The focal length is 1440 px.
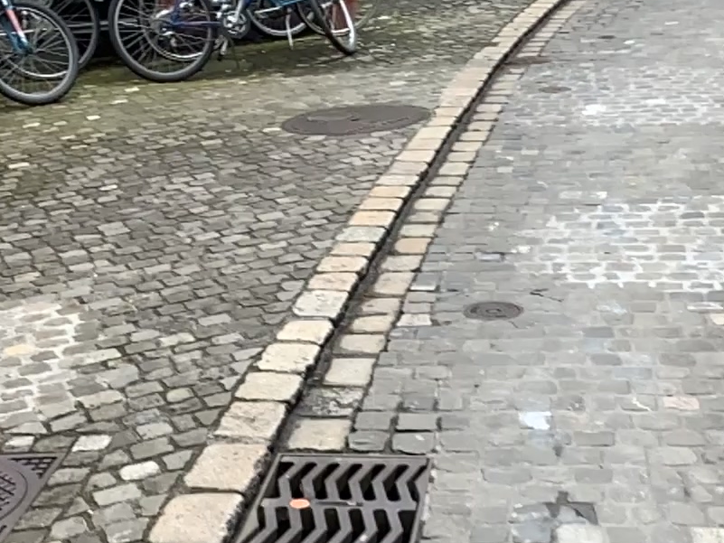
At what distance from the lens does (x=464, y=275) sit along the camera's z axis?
4592 millimetres

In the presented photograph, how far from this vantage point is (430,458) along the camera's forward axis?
3.36 meters

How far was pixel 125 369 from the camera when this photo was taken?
12.8ft

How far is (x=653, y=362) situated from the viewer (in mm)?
3866

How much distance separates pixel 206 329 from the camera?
13.7 ft

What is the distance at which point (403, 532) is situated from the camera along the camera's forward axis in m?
3.01

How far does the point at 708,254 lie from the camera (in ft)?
15.5
